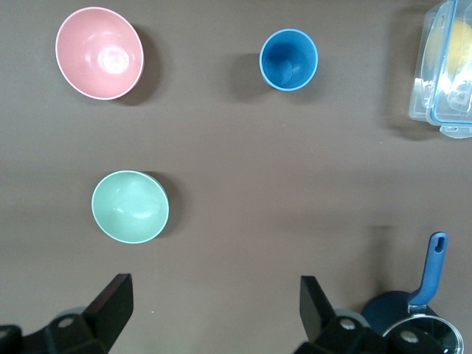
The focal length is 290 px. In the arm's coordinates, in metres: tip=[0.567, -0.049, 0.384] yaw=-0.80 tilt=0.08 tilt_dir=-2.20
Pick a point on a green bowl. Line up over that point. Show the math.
Green bowl: pixel (130, 203)
Where the gripper would land: (227, 169)
Error right in the picture: about -0.187 m
Error up in the picture: about -0.062 m
Picture right, in the arm's axes = (cos(yaw), sin(yaw)) = (cos(-0.80), sin(-0.80)) = (0.697, -0.717)
Picture up, in the arm's axes = (-sin(yaw), cos(yaw)) = (0.717, 0.697)
Move = error right * picture right + error up * picture up = -0.187 * (0.697, -0.717) + (-0.062) * (0.717, 0.697) = (-0.175, 0.091) m
New position = tip + move = (0.567, -0.049) + (-0.175, 0.091) = (0.392, 0.042) m
Length of the move = sqrt((-0.175)^2 + 0.091^2) = 0.197 m
Lined up before the move (within 0.02 m)? 0.197 >= 0.02, so no
